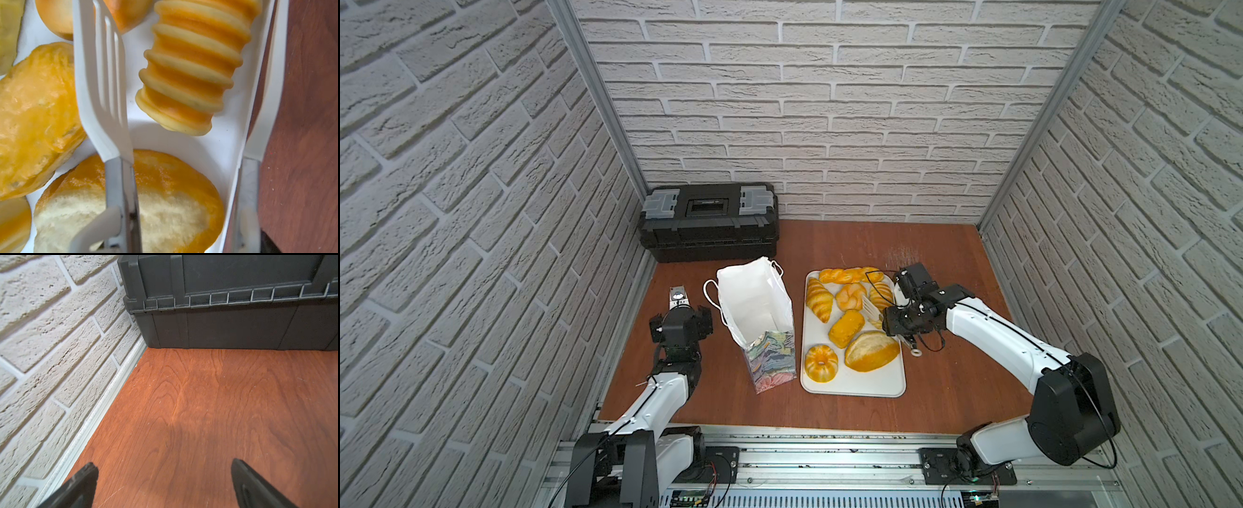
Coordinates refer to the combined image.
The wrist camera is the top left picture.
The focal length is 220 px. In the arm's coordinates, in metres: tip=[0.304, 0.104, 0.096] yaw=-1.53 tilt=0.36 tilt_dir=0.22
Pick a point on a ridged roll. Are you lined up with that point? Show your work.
Ridged roll: at (201, 42)
Spot straight below the gripper: (194, 196)
Gap right in the image ≈ 0.003 m
Gap up in the image ≈ 0.090 m
Image right, in the arm's axes = (cos(yaw), sin(yaw)) = (cos(-1.53), sin(-1.53)) = (0.041, -0.999)
Image up, in the arm's axes = (-sin(yaw), cos(yaw)) = (0.999, 0.041)
Move = gap right × image right + gap up × image up = 0.003 × (0.041, -0.999) + 0.090 × (0.999, 0.041) = (0.090, 0.001) m
Goal = tip + move = (0.304, 0.104) + (0.090, 0.001) = (0.394, 0.105) m
Length of the move = √(0.090² + 0.001²) = 0.090 m
Lined up (within 0.02 m)? 0.090 ≥ 0.02, so no
